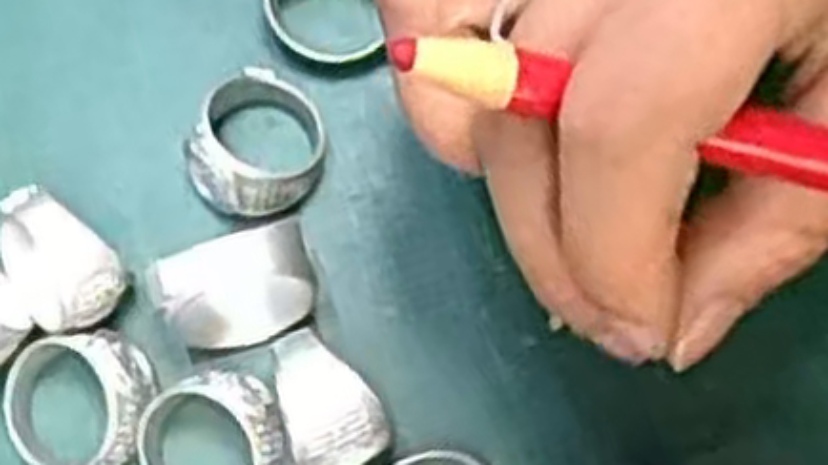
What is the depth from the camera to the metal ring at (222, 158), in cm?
26.4
